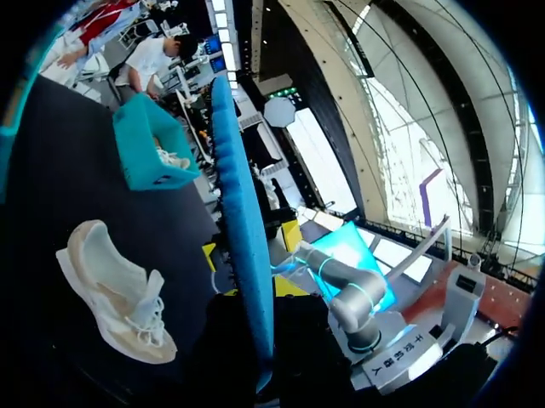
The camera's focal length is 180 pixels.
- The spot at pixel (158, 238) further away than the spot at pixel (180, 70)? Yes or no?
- No
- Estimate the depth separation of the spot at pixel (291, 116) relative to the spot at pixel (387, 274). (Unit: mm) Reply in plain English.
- It's 2873 mm farther away.
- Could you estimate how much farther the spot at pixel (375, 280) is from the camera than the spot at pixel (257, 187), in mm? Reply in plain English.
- My estimate is 150 mm.
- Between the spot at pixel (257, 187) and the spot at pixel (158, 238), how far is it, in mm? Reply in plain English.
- roughly 395 mm
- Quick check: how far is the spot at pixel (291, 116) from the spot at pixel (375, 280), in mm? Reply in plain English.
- ~5004 mm
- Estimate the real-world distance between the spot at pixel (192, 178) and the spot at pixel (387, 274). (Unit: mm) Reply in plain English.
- Straight line: 2185 mm.
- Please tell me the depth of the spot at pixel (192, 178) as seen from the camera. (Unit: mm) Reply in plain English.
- Approximately 732 mm.
